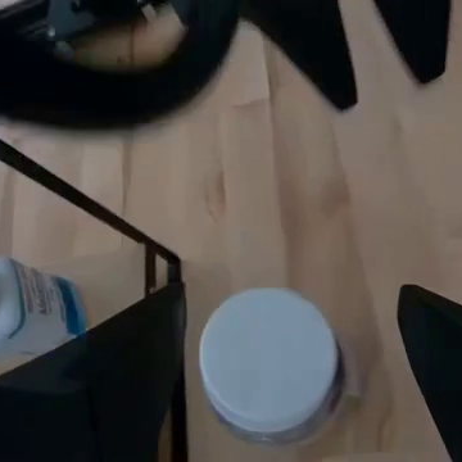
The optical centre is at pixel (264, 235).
xyz of the bottle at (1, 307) relative to the camera, in millimeters, axes x right, y down, z forward.
(-130, 36, 205)
